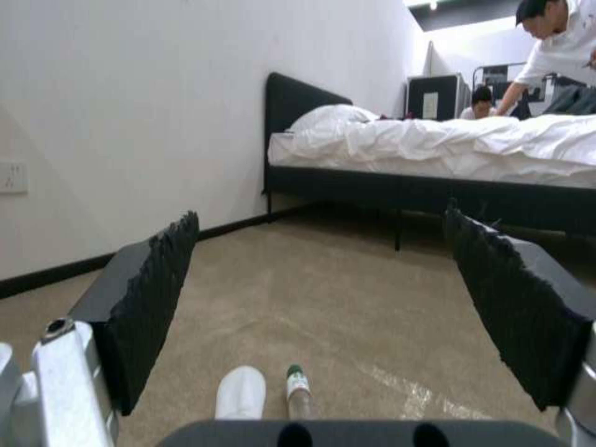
The camera is separated from pixel (73, 21) by 1.2 m.
The camera is separated from pixel (216, 255) by 1.6 m.
The camera is separated from pixel (528, 165) by 1.4 m.
The camera is separated from pixel (467, 413) by 0.7 m.
The camera is separated from pixel (218, 112) by 1.9 m.
